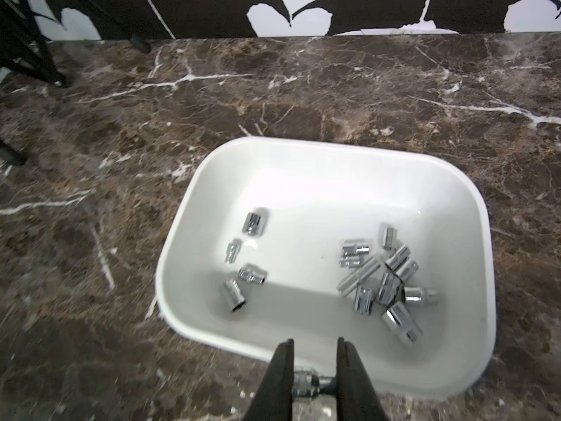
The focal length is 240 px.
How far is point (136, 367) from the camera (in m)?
0.226
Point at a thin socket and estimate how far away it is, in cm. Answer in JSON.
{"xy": [363, 272], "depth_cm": 22.2}
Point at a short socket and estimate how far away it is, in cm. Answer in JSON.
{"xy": [400, 255], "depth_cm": 22.5}
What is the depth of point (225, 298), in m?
0.230
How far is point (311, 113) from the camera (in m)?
0.316
